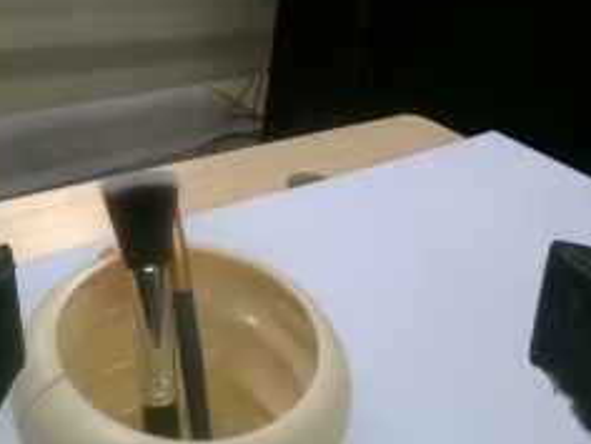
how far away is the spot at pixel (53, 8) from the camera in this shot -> 128.5 cm
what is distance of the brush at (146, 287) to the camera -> 17.1 cm
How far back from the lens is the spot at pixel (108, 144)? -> 174.4 cm
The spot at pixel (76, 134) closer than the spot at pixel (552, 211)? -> Nope
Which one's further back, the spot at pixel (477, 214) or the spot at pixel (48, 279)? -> The spot at pixel (477, 214)
